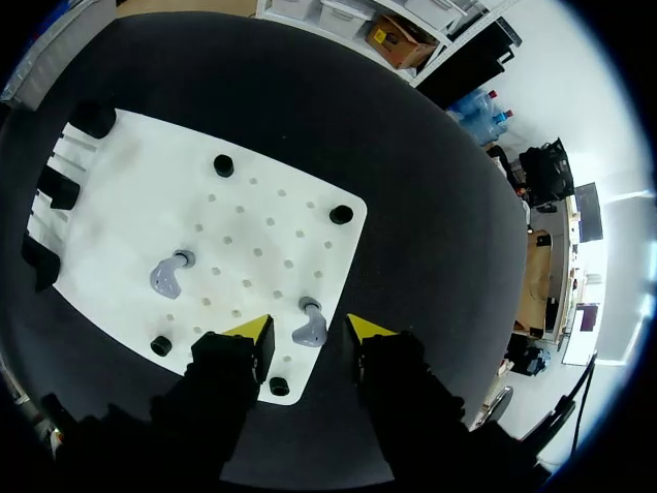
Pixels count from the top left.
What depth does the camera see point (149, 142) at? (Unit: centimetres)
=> Somewhere near 9.9 centimetres.
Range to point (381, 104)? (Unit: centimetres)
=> 17.2 centimetres or so.
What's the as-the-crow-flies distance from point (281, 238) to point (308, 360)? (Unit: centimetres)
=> 8.3 centimetres
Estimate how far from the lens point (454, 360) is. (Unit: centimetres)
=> About 19.3 centimetres from the camera.
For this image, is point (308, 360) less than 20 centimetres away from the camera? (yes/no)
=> yes
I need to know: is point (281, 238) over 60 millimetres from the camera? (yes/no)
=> yes
